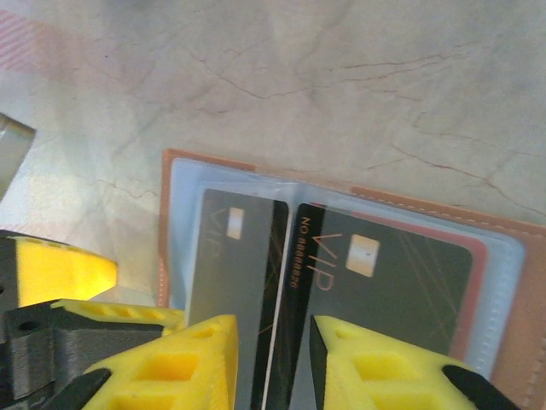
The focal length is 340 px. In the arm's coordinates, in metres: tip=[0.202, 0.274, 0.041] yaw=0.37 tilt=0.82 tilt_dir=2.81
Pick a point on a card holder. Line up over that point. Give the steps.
Card holder: at (518, 371)
Spot straight below the gripper: (318, 313)
Error right in the image ≈ 0.052 m
Error up in the image ≈ -0.006 m
Image right, in the arm's axes = (cos(yaw), sin(yaw)) = (cos(0.37), sin(0.37)) = (0.932, 0.362)
Image up, in the arm's axes = (-sin(yaw), cos(yaw)) = (-0.362, 0.932)
Move = error right × image right + error up × image up = 0.052 × (0.932, 0.362) + (-0.006) × (-0.362, 0.932) = (0.051, 0.013) m
New position = tip + move = (0.202, 0.274) + (0.051, 0.013) = (0.253, 0.287) m
Distance to move = √(0.051² + 0.013²) = 0.053 m
Lined up to begin with (within 0.02 m)? 0.053 ≥ 0.02, so no
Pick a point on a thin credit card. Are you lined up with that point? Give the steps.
Thin credit card: at (387, 279)
Spot straight below the gripper: (318, 313)
Error right in the image ≈ 0.023 m
Error up in the image ≈ 0.013 m
Image right, in the arm's axes = (cos(yaw), sin(yaw)) = (cos(0.37), sin(0.37)) = (0.932, 0.362)
Image up, in the arm's axes = (-sin(yaw), cos(yaw)) = (-0.362, 0.932)
Move = error right × image right + error up × image up = 0.023 × (0.932, 0.362) + 0.013 × (-0.362, 0.932) = (0.017, 0.020) m
New position = tip + move = (0.202, 0.274) + (0.017, 0.020) = (0.219, 0.294) m
Distance to move = √(0.017² + 0.020²) = 0.026 m
Lined up (within 0.02 m)? 0.026 ≥ 0.02, so no
